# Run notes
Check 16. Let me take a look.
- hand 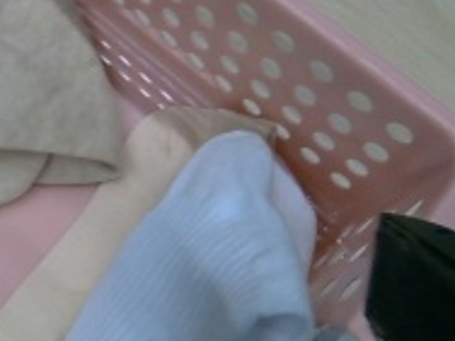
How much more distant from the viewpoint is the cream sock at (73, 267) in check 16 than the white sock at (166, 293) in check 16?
My estimate is 4.6 cm.
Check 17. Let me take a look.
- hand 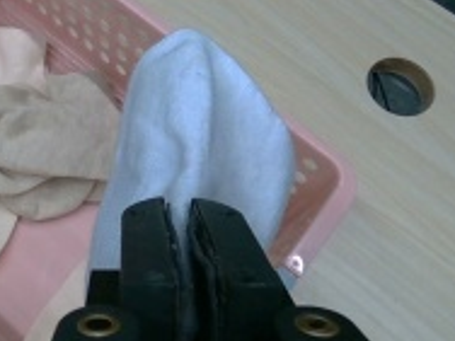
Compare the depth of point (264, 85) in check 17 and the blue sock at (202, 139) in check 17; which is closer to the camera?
It's the blue sock at (202, 139) in check 17.
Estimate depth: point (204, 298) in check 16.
Approximately 15.3 cm.
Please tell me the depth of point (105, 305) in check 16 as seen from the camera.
17.3 cm, roughly.
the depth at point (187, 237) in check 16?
16.8 cm.
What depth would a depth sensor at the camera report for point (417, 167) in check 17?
That's 39.0 cm.
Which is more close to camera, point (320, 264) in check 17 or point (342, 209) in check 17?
The nearer one is point (342, 209) in check 17.
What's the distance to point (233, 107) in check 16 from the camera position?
Roughly 22.7 cm from the viewpoint.
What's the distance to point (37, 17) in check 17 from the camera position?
37.3 cm.
